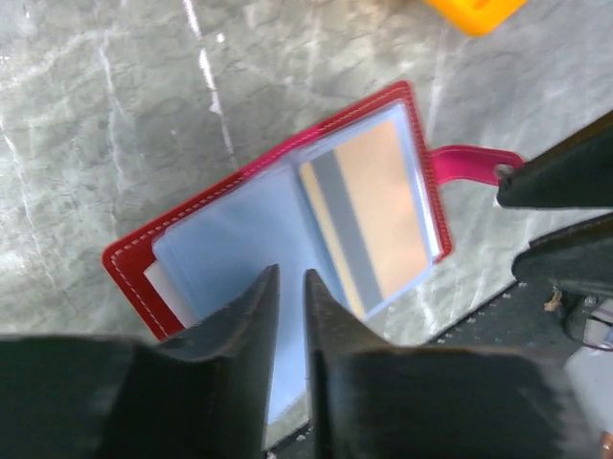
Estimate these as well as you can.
Measured along the approach axis, the fingertips are short of the wallet seen at (341, 203) by 37 mm.
From the end effector fingertips to the yellow bin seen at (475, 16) it is 133 mm.
The red cover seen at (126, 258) is positioned to the gripper's left.
